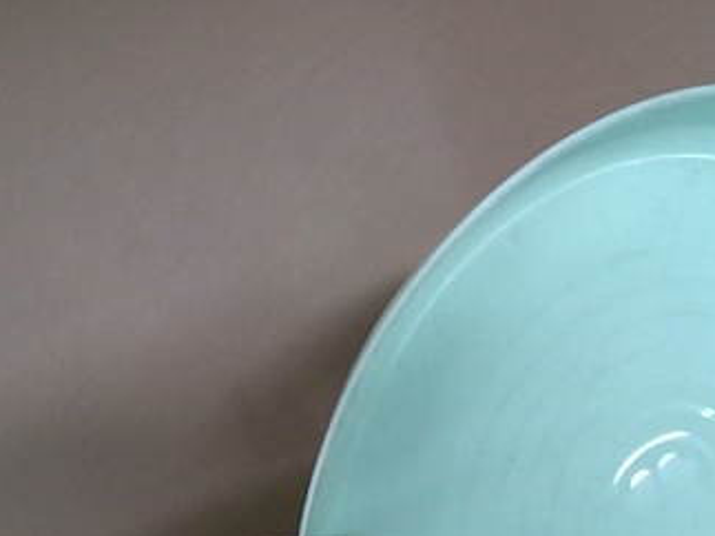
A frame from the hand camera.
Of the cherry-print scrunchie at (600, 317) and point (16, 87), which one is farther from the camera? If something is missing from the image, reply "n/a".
n/a
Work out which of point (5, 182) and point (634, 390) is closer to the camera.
point (634, 390)
